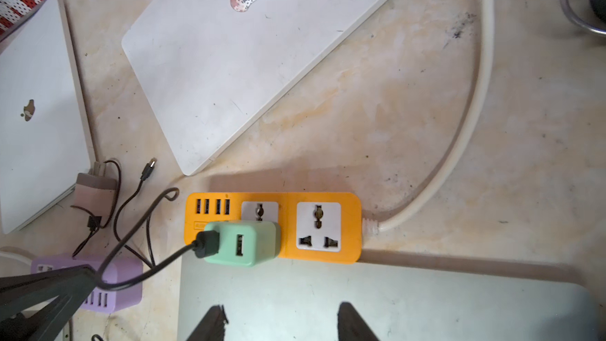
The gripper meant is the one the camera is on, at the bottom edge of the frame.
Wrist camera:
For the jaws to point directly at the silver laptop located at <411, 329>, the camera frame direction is down.
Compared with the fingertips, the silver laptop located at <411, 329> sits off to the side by 9.3 cm right.
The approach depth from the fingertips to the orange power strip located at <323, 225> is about 8.4 cm.
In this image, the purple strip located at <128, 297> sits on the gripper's left.
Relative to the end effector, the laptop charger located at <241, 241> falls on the left.
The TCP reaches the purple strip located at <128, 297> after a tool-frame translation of 16.6 cm left, 12.2 cm down and 11.7 cm forward.
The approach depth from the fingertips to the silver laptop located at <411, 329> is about 4.4 cm.
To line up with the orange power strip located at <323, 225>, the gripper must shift right.
